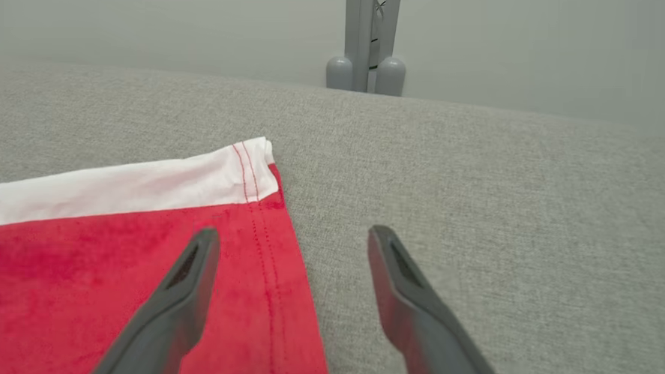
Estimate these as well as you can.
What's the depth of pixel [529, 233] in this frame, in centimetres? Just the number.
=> 18.4
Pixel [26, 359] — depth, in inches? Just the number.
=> 4.7
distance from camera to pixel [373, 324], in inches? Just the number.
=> 5.8
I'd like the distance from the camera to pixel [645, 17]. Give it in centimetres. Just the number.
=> 40.5
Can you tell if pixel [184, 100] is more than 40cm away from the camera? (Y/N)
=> N
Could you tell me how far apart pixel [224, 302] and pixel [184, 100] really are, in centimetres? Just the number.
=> 17.1
